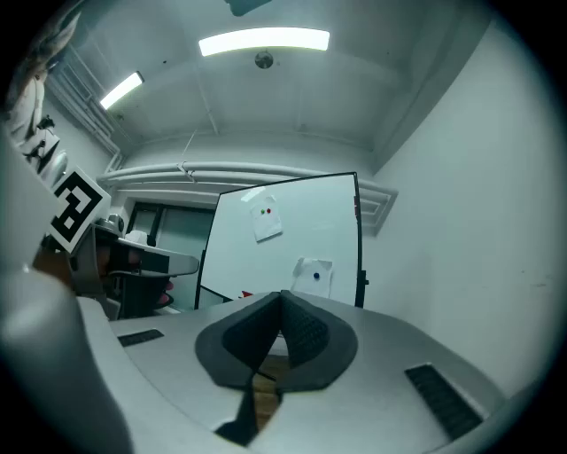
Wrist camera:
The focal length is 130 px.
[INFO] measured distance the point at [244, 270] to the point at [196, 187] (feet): 6
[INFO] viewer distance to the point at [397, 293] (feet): 3
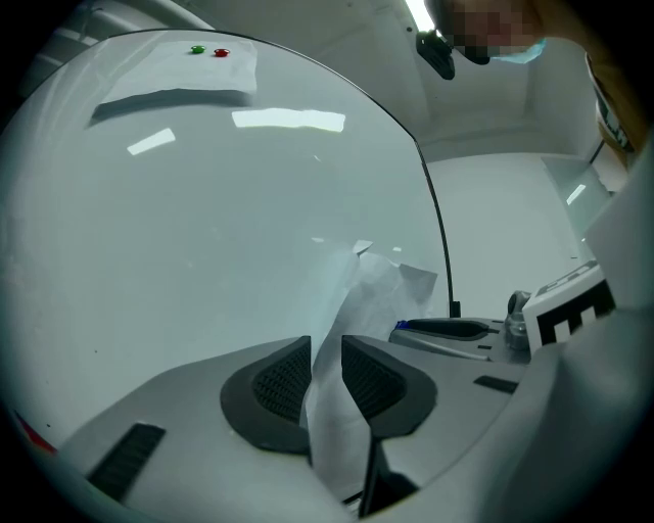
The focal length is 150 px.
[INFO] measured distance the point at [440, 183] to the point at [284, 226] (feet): 5
